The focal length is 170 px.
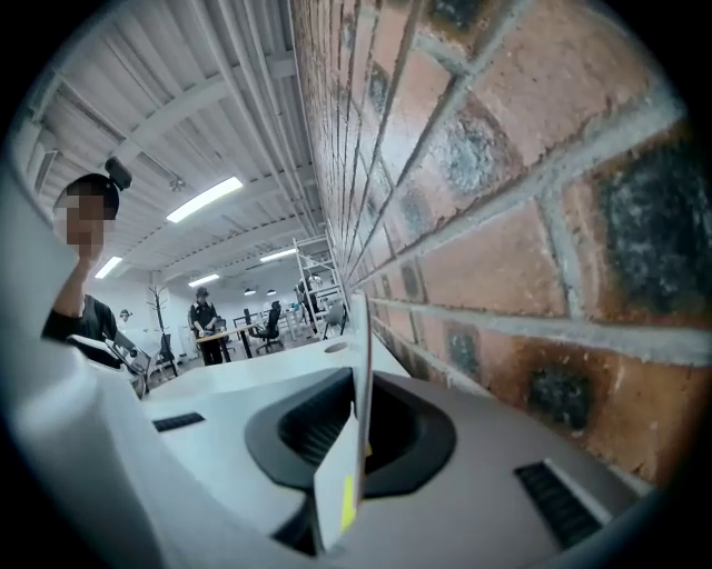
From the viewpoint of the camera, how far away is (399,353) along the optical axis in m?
0.31

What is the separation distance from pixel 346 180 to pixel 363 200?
0.379ft

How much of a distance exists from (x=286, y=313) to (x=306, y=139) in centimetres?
336.4

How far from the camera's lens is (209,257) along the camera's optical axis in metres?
3.11

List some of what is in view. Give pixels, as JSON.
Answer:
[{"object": "thin card stand", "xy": [358, 366]}]

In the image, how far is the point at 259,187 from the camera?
6.798ft

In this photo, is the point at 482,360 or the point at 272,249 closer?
the point at 482,360

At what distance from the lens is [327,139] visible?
0.39m

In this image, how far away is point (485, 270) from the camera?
8.2cm

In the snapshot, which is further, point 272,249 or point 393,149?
point 272,249

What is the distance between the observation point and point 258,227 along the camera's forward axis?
323.7cm

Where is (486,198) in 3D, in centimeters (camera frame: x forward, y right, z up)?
(6.6, 6.7, 4.4)

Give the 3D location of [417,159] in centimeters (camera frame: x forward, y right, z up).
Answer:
(10.5, 4.8, 9.5)

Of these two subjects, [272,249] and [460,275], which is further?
[272,249]

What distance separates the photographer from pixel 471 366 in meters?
0.11

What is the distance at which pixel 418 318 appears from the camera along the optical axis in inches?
7.46

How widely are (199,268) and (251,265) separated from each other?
1.37m

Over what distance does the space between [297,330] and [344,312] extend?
3.04m
